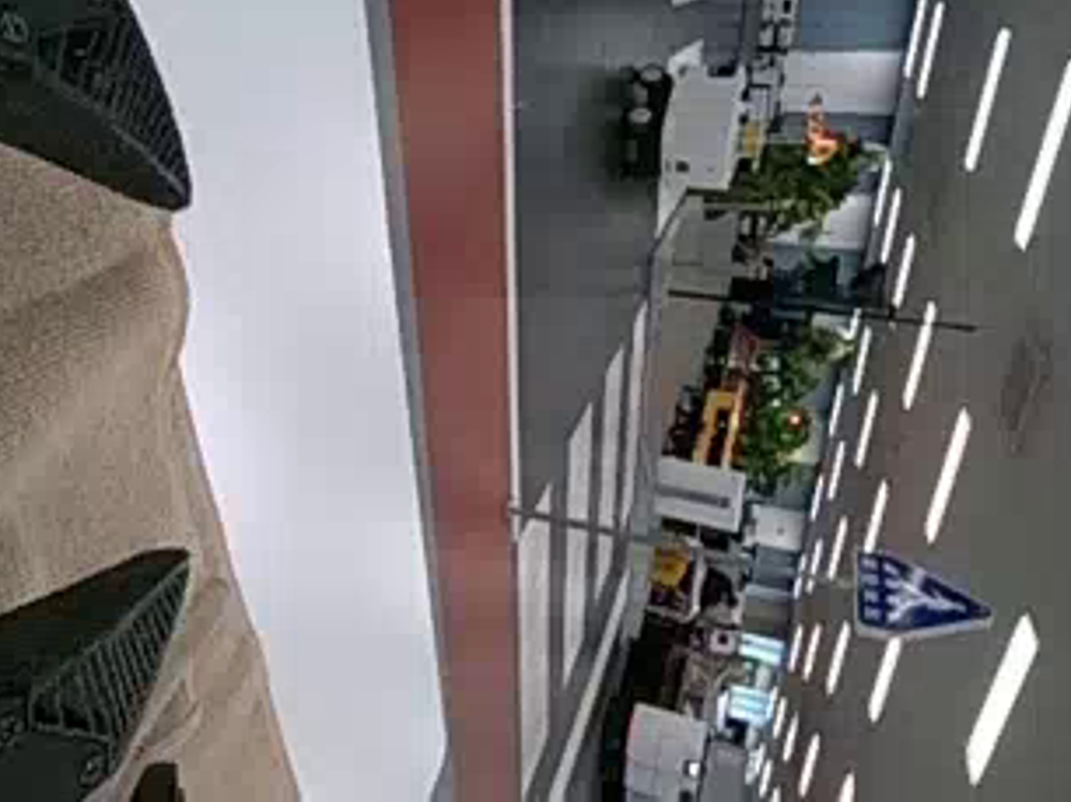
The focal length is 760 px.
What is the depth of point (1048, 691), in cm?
388.6
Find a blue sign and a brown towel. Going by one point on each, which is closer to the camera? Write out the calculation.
Blue sign: pixel (915, 604), depth ≈ 287.4 cm
Brown towel: pixel (29, 478), depth ≈ 24.3 cm
Comparison: 24.3 < 287.4
Closer: brown towel
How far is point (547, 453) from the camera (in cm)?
432.0
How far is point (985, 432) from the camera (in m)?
5.548
